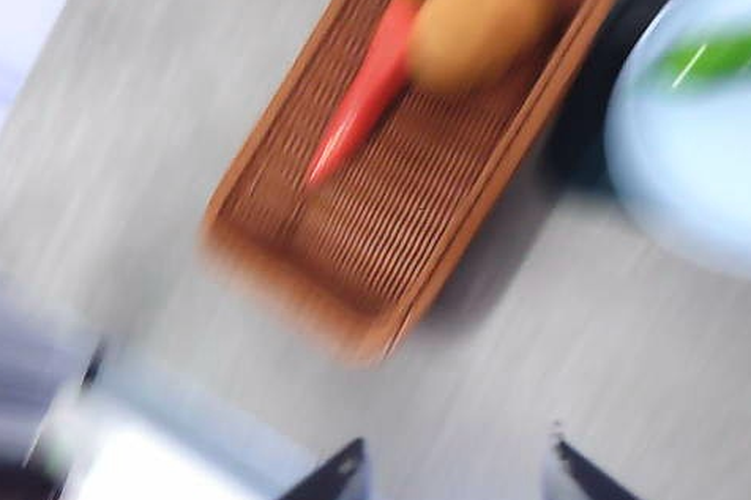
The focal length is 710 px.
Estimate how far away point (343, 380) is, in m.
0.48
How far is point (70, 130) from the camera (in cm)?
68.8
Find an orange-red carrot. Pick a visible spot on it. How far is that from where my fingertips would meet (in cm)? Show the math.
Where the fingertips would meet: pixel (456, 456), depth: about 13.4 cm
Orange-red carrot: pixel (384, 76), depth: about 48.0 cm
Ahead = object depth - fingertip depth = 48.0 - 13.4 = 34.6 cm
Right of the fingertips: about -4.9 cm
Down from the fingertips: about -19.0 cm
Distance = sqrt(ahead^2 + right^2 + down^2) = sqrt(34.6^2 + (-4.9)^2 + (-19.0)^2) = 39.8 cm
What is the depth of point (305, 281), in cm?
47.3
